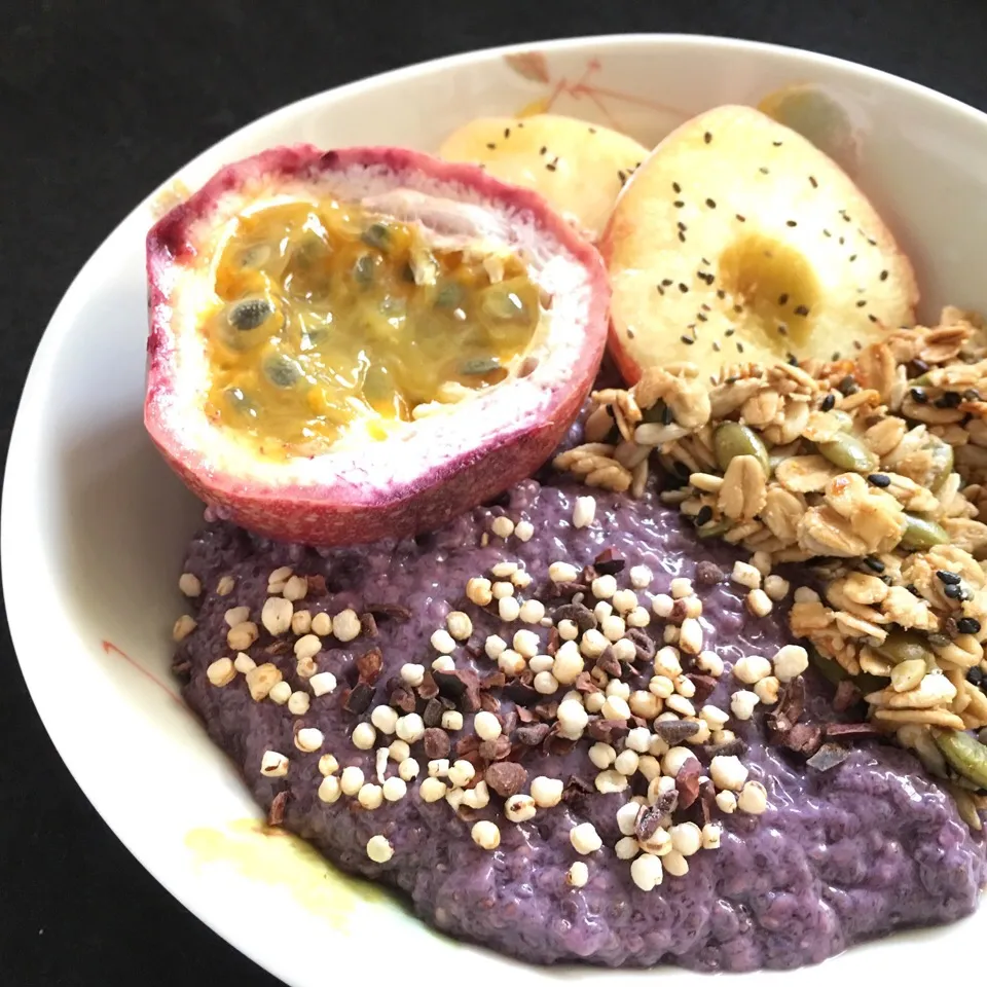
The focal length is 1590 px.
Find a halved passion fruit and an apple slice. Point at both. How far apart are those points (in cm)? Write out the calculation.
Halved passion fruit: at (366, 338), depth ~ 22.1 cm
Apple slice: at (748, 251), depth ~ 24.7 cm
Gap across the image ~ 6.0 cm
Depth gap = 24.7 - 22.1 = 2.6 cm
Total distance = sqrt(gap across the image**2 + depth gap**2) = sqrt(6.0**2 + 2.6**2) = 6.5 cm
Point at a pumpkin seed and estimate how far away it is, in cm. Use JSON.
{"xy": [849, 453], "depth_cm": 22.0}
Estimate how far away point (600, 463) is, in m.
0.224
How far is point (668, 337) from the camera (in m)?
0.238
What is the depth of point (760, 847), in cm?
20.2
